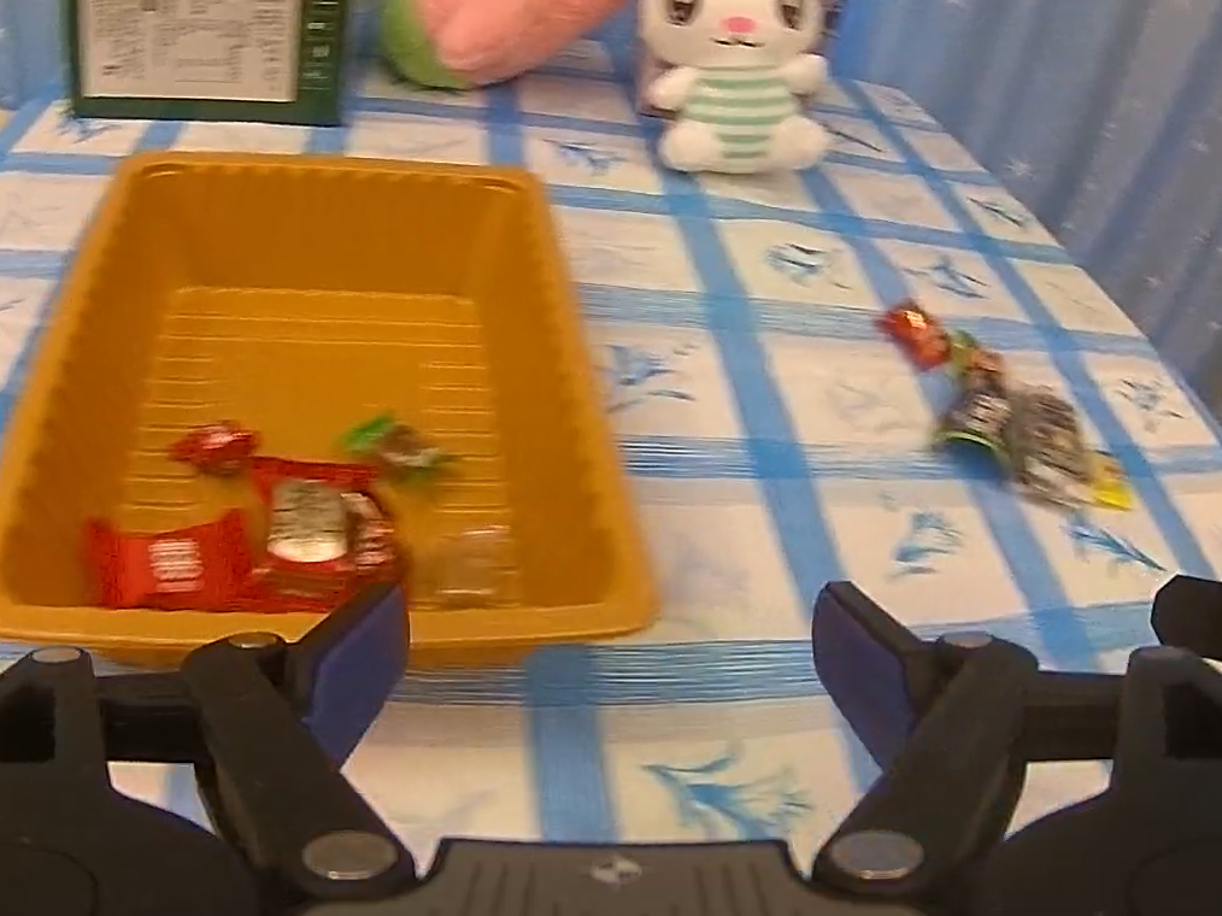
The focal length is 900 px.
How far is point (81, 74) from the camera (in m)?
0.511
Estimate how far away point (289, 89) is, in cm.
55.2
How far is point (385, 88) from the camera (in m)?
0.637
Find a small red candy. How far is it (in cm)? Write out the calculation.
Pixel: (915, 332)
Opposite edges: (890, 308), (944, 362)
Size in the image = √((944 - 890)² + (362 - 308)²) = 76 px
Real size ≈ 4.5 cm
Depth = focal length · real size / size in the image = 900 · 4.5 / 76 = 53.3 cm
